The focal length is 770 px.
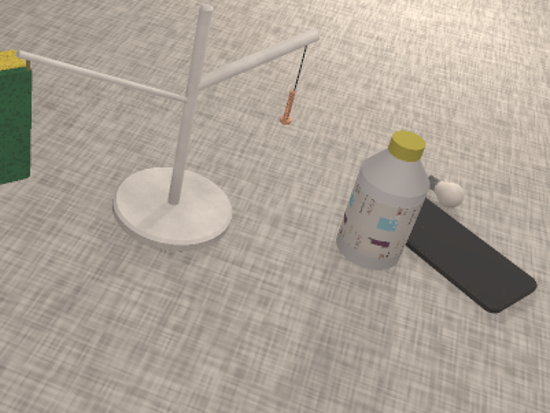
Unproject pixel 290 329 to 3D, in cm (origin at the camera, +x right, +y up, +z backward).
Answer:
(1.2, -10.5, -66.3)

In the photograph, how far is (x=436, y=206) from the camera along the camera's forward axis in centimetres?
83.8

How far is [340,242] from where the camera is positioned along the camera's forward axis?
0.756 meters

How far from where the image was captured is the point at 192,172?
784 mm

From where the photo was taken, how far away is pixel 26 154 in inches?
23.50

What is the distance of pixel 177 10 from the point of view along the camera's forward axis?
1.105m

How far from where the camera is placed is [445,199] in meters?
0.841

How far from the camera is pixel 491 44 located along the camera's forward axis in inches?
48.28

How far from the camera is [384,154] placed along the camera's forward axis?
703mm

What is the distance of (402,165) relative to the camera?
69.3cm
